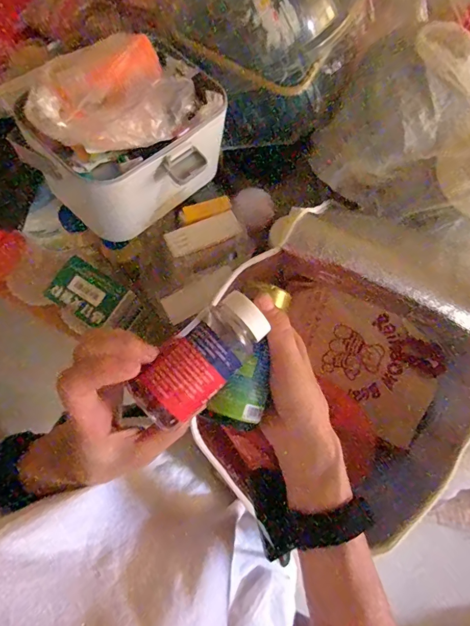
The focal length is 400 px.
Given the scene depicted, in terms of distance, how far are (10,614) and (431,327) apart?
1.608ft

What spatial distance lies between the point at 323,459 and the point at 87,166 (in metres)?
0.367

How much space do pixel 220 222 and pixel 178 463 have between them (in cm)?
31.1

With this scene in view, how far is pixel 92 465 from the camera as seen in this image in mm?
284

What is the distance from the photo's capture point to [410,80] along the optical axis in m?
0.471

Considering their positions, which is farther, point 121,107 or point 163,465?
point 163,465

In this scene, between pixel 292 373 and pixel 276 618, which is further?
pixel 276 618

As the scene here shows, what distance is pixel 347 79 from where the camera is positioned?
0.490m

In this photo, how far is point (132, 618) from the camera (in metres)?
0.232

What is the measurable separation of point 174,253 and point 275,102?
0.781ft

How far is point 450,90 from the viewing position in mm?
464

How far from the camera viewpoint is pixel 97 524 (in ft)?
0.994

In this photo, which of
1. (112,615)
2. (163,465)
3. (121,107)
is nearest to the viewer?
(112,615)

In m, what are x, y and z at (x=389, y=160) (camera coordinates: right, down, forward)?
(0.198, -0.196, 0.496)

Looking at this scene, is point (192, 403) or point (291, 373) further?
point (291, 373)

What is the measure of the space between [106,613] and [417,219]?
0.501 meters

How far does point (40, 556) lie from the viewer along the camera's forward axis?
248mm

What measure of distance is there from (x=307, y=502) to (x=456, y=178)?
40.5 cm

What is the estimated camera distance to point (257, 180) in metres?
0.569

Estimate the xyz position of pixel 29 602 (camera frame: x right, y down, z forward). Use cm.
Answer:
(-10.8, 15.1, 21.7)

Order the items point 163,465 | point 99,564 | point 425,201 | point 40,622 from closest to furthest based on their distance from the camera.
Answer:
1. point 40,622
2. point 99,564
3. point 163,465
4. point 425,201

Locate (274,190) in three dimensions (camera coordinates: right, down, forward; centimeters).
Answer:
(5.8, -17.9, 56.9)

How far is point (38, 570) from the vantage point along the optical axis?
23.9cm
